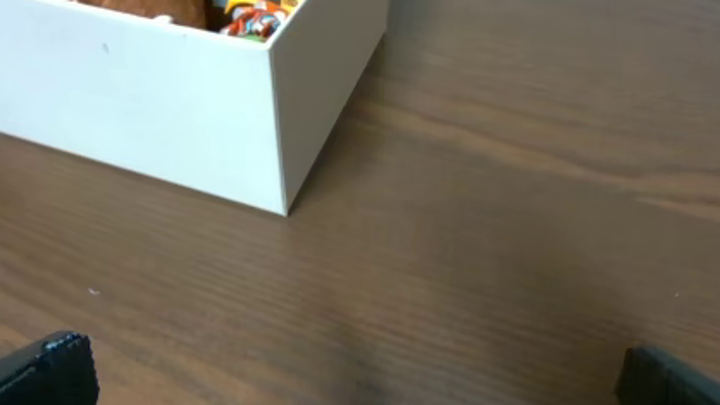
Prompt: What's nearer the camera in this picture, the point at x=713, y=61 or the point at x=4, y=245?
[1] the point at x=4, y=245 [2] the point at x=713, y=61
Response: [1]

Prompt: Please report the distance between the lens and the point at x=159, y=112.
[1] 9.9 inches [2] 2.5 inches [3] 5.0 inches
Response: [1]

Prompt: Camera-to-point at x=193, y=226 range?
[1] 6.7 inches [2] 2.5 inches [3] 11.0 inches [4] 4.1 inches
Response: [3]

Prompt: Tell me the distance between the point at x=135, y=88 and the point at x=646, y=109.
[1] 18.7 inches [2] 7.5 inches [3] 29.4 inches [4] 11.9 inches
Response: [4]

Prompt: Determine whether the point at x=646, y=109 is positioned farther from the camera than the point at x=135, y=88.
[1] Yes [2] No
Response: [1]

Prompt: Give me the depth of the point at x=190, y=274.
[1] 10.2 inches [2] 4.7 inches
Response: [1]

